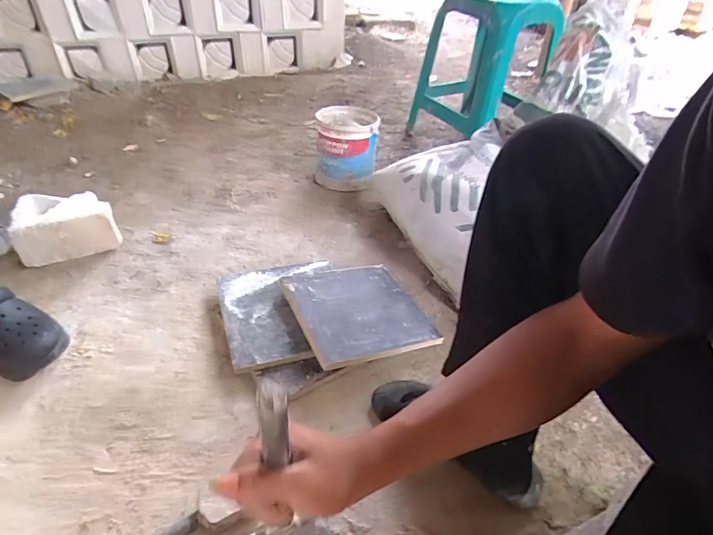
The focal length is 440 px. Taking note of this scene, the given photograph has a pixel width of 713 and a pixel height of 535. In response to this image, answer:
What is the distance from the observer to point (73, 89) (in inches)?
61.61

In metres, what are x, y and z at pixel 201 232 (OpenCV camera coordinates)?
(-0.384, -0.086, 1.065)

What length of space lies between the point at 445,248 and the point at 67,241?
2.646 ft

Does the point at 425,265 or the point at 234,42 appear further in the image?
the point at 234,42

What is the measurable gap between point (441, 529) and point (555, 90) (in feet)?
2.661

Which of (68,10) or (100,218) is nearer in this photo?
(100,218)

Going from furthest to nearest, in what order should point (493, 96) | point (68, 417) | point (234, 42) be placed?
point (234, 42), point (493, 96), point (68, 417)

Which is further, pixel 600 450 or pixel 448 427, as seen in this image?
pixel 600 450

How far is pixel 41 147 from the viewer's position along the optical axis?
1305 millimetres

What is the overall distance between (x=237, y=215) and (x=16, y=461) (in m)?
0.686

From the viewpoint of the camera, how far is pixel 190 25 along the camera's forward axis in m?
1.785

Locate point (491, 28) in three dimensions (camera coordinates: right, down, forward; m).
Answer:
(0.392, -0.699, 1.294)

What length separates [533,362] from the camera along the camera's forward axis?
1.265 ft

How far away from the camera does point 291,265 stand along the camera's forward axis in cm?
96.0

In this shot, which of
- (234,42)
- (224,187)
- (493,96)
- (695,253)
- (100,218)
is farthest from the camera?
(234,42)

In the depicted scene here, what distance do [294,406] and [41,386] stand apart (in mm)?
416

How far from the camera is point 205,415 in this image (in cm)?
70.0

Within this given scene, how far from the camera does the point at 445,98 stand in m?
1.808

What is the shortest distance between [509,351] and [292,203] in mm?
894

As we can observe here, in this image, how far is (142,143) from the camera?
1.394 metres

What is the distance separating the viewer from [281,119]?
5.355ft

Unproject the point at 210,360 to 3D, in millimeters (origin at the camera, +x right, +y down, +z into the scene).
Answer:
(-262, 167, 774)

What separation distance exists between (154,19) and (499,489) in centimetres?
196.3
